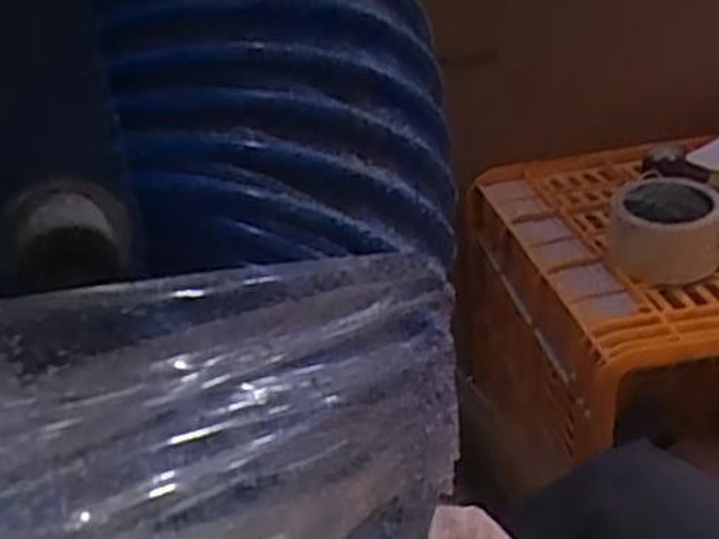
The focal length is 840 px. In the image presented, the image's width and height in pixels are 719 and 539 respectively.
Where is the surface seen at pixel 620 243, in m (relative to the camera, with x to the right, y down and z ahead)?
(0.234, -0.024, 0.759)

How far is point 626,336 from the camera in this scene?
0.676 metres

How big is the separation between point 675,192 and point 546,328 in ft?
0.564

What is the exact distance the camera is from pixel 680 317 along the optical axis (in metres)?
0.684

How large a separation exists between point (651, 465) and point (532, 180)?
53.3 centimetres

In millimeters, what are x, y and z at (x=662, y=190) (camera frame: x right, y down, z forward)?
(279, -72, 777)

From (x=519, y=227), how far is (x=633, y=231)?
0.507 ft

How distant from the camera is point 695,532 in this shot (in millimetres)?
494

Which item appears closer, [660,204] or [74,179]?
[74,179]

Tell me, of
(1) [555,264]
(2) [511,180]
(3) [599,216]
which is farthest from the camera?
(2) [511,180]

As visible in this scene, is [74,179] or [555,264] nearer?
[74,179]

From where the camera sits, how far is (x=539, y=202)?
94.0 centimetres

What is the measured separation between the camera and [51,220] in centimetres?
12.5

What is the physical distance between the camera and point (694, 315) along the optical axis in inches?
26.80

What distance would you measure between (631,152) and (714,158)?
9.5cm

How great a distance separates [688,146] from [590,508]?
1.901 feet

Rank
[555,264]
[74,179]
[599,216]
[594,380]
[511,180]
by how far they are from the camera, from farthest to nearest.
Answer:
[511,180] → [599,216] → [555,264] → [594,380] → [74,179]

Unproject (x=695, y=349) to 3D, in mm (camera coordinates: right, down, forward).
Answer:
(259, 62, 653)

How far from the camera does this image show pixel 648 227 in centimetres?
75.5

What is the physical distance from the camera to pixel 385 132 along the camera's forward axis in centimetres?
18.1

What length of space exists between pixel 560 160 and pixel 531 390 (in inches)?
10.85

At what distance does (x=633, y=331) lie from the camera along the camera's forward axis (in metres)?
0.678

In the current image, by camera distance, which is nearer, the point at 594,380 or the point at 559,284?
the point at 594,380
